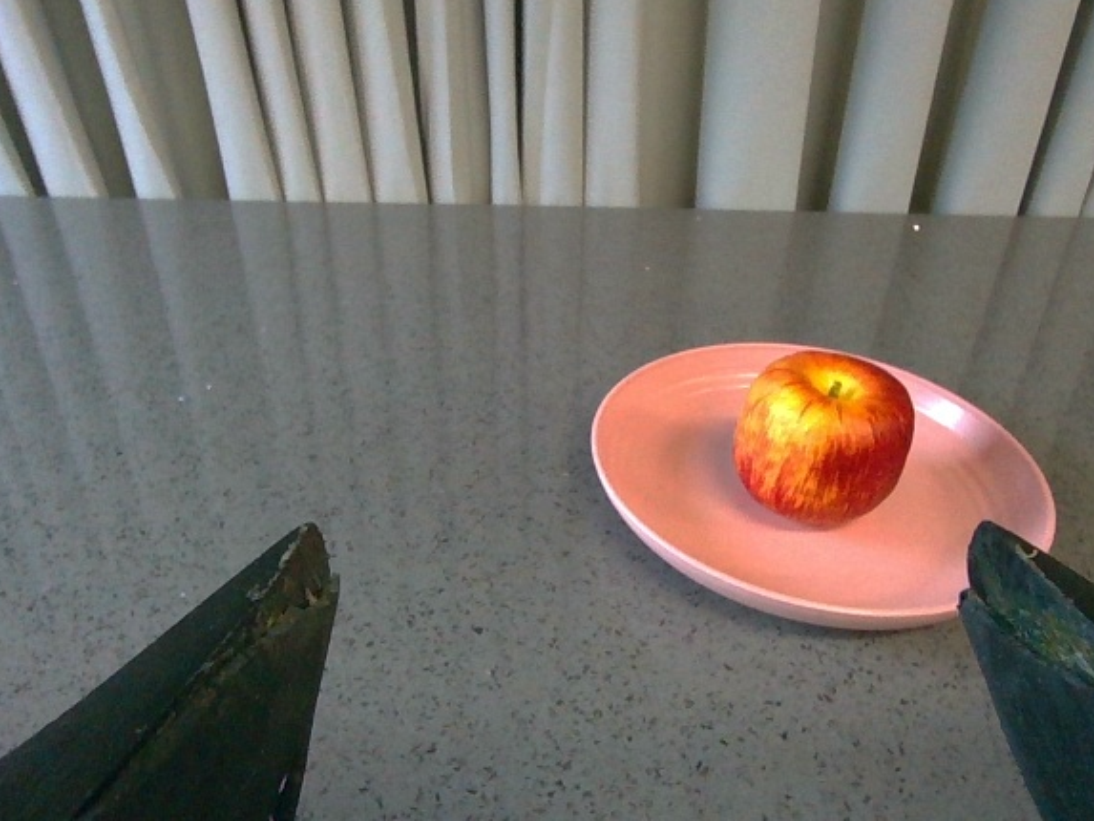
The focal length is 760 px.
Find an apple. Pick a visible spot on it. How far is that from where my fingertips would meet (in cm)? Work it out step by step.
Where the fingertips would meet: pixel (633, 534), depth ~ 10.2 cm
Apple: pixel (823, 434), depth ~ 29.2 cm
Forward = object depth - fingertip depth = 29.2 - 10.2 = 19.0 cm
Right of the fingertips ~ 9.0 cm
Down from the fingertips ~ 0.2 cm
Distance = sqrt(forward**2 + right**2 + down**2) = sqrt(19.0**2 + 9.0**2 + 0.2**2) = 21.0 cm
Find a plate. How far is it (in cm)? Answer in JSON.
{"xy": [886, 571], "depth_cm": 30.5}
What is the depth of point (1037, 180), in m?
0.721
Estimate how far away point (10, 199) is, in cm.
73.0
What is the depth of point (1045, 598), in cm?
8.3
